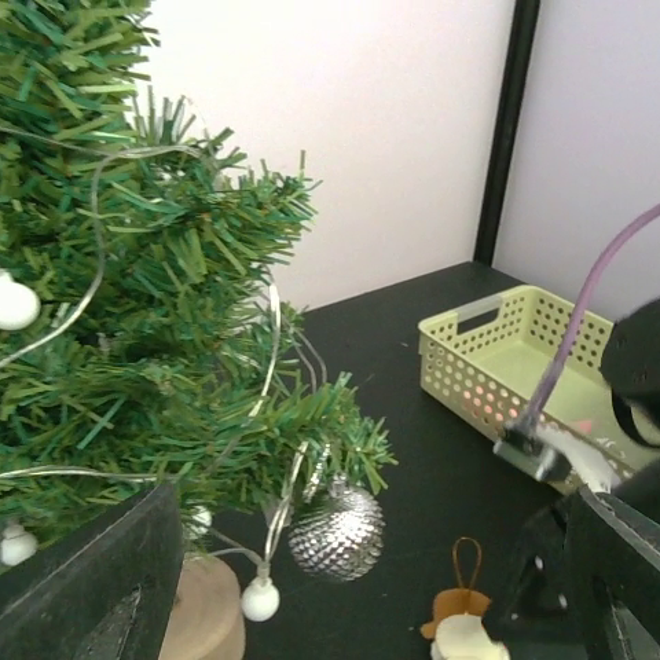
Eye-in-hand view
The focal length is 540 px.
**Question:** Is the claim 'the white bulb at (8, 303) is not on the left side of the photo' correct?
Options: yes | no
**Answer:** no

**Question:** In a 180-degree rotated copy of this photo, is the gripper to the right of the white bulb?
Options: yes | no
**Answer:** no

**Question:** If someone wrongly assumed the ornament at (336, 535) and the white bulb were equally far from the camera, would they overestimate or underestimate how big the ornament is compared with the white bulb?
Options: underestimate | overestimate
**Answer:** underestimate

